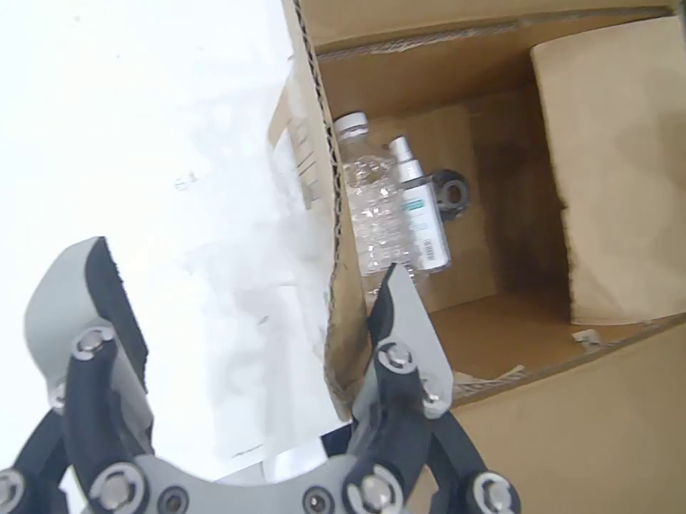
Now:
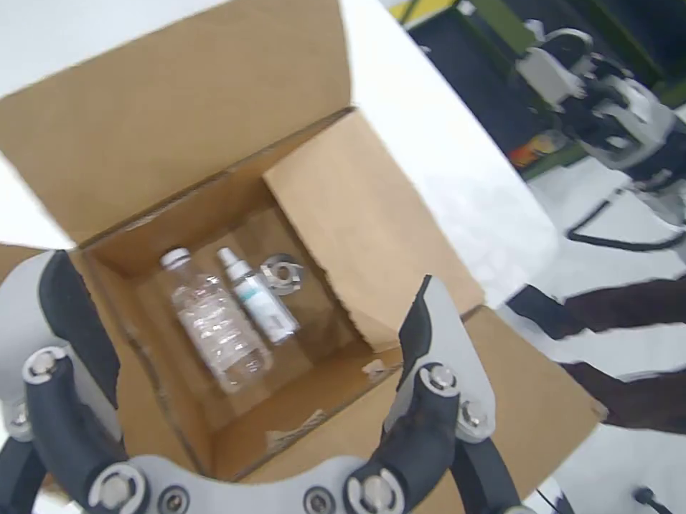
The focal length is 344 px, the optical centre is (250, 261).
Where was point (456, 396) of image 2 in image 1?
on the gripper
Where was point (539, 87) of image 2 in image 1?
out of view
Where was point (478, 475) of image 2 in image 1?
on the gripper
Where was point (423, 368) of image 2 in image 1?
on the gripper
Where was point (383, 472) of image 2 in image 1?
on the gripper
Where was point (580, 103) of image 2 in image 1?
out of view
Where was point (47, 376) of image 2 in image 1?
on the gripper
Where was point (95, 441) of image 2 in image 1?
on the gripper
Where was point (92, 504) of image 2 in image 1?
on the gripper
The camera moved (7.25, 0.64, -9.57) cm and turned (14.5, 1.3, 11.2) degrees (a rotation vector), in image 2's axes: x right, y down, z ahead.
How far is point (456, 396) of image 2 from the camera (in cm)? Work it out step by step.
Same point in image 1: it moves with the camera, so can't triangulate
Estimated depth: about 8.0 cm
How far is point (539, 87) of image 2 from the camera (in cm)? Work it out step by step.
Same point in image 1: out of view, so can't triangulate
Estimated depth: about 26.8 cm
